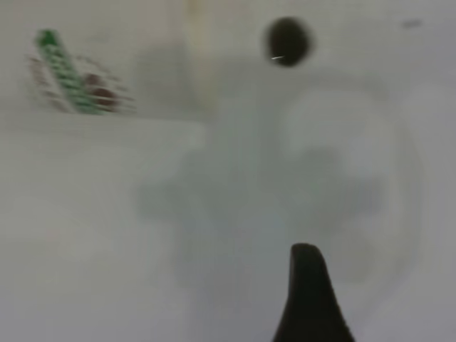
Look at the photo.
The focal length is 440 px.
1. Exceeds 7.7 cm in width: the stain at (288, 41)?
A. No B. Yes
A.
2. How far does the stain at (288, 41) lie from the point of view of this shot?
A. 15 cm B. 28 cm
B.
